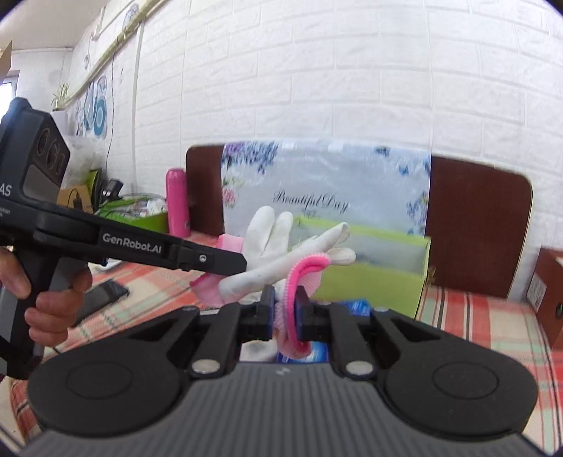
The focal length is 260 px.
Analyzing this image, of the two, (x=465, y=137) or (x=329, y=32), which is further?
(x=329, y=32)

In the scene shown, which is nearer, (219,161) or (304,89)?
(304,89)

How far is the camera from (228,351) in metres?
0.062

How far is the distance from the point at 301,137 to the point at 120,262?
19.38 inches

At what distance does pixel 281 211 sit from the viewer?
0.577 metres

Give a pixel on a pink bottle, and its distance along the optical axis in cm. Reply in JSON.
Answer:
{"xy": [177, 200], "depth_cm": 67.7}

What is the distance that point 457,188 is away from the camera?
378mm

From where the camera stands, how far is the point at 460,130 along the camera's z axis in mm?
366

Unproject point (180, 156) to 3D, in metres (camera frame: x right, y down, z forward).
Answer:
(-0.317, -0.221, 0.754)

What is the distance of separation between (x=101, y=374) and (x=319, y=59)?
1.928 ft

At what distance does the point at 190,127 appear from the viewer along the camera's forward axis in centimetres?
70.3

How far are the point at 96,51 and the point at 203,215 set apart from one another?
1432mm

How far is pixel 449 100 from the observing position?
361 mm

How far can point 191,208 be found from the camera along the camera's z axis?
0.750 metres

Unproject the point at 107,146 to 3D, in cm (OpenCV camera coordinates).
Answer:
(-86.3, -40.2, 104.3)

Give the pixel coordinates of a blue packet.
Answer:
(355,306)

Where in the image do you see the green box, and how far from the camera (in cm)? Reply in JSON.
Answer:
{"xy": [369, 281], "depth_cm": 33.5}

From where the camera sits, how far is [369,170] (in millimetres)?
457

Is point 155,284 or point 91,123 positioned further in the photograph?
point 91,123

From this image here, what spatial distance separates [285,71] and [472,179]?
17.48 inches
